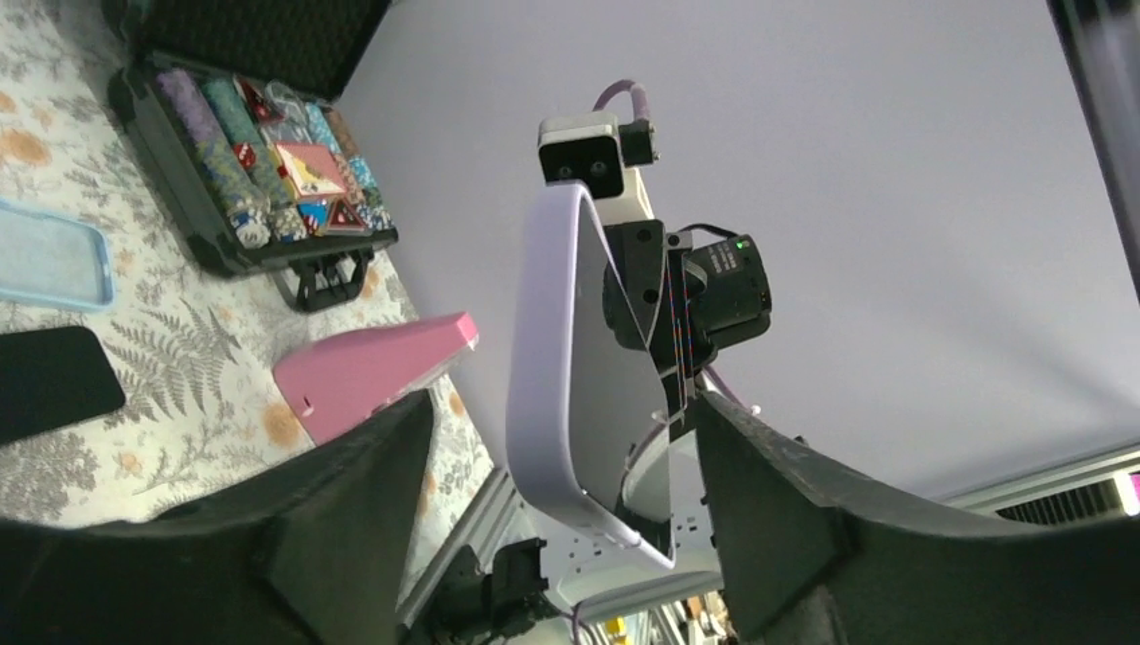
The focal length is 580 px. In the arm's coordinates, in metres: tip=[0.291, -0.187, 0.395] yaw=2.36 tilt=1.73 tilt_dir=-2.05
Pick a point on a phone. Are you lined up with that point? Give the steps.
Phone: at (61, 389)
Going straight down, the gripper lands at: (564, 401)
Error right in the picture ~ -0.039 m
Error up in the picture ~ 0.198 m
Picture right, in the arm's axes = (cos(yaw), sin(yaw)) = (cos(2.36), sin(2.36)) = (-0.710, 0.704)
Picture up, in the arm's axes = (-sin(yaw), cos(yaw)) = (-0.704, -0.710)
Move = error right * picture right + error up * picture up = -0.039 * (-0.710, 0.704) + 0.198 * (-0.704, -0.710) = (-0.112, -0.168) m
Target = tip + move = (0.291, -0.187) + (-0.112, -0.168) = (0.179, -0.355) m
Length of the move = sqrt((-0.112)**2 + (-0.168)**2) = 0.202 m
Lined up (within 0.02 m)? 0.202 >= 0.02, so no
